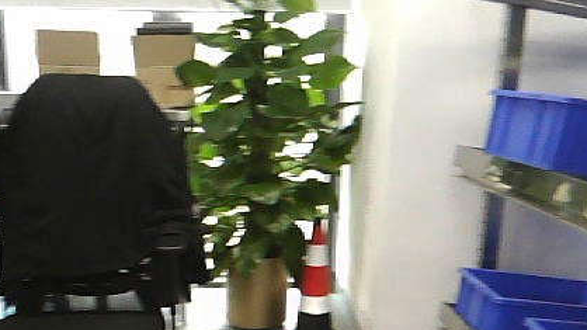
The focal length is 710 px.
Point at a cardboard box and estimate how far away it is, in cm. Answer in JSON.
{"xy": [65, 51], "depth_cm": 271.8}
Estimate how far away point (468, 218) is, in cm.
241.2
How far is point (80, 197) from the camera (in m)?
2.088
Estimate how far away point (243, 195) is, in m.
2.656
